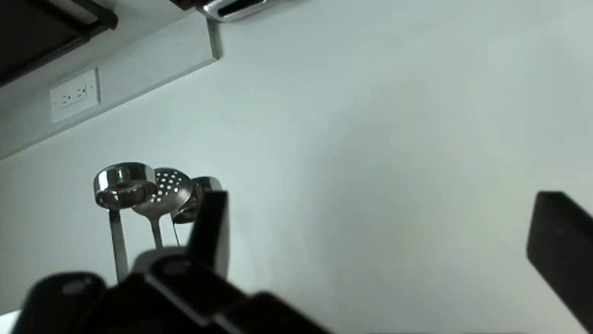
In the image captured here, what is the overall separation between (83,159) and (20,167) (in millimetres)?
169

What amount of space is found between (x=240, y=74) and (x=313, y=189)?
248 millimetres

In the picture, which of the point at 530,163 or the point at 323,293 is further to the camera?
the point at 323,293

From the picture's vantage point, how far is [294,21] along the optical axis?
3.084 feet

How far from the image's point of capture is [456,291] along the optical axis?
0.76m

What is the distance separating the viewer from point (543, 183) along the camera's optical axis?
2.430 feet

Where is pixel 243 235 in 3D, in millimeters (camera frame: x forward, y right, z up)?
(908, -86, -111)

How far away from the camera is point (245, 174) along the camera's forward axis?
0.93 m

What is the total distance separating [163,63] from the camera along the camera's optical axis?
1.02 metres

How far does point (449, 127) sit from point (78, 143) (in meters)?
0.70

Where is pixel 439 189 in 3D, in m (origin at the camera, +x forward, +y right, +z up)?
(0.795, 0.200, -0.031)

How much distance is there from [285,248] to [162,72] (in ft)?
1.33

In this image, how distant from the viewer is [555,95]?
75.5cm

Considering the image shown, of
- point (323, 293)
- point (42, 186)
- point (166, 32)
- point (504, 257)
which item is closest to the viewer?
point (504, 257)

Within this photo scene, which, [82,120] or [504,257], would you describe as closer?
[504,257]

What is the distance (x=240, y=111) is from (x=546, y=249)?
0.82 metres

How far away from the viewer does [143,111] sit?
1.03 m

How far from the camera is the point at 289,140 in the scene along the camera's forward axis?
0.91 meters

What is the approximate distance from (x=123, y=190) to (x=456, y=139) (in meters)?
0.48

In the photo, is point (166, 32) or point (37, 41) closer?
point (37, 41)

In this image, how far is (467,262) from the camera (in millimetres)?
761

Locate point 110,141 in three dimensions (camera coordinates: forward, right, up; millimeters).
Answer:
(1056, -357, 50)

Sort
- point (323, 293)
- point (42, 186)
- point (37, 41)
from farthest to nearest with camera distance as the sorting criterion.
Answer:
point (42, 186)
point (37, 41)
point (323, 293)
